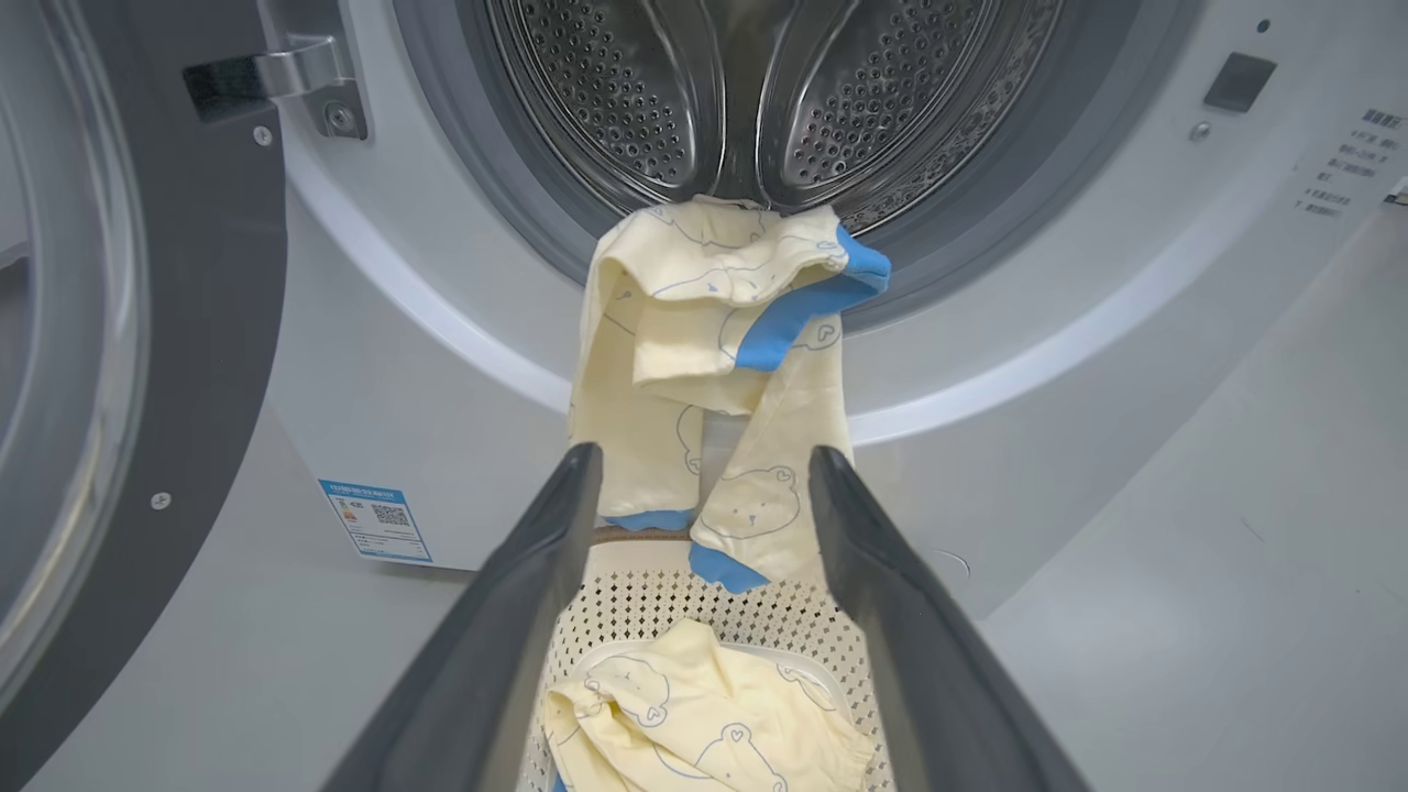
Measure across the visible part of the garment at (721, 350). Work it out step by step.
True size ≈ 22.9 cm
Edge pixels: (682, 529), (754, 206)
Size in the image = √((754 - 682)² + (529 - 206)²) = 331 px
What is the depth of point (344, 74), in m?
0.233
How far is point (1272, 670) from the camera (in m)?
0.536
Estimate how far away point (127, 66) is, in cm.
15.4
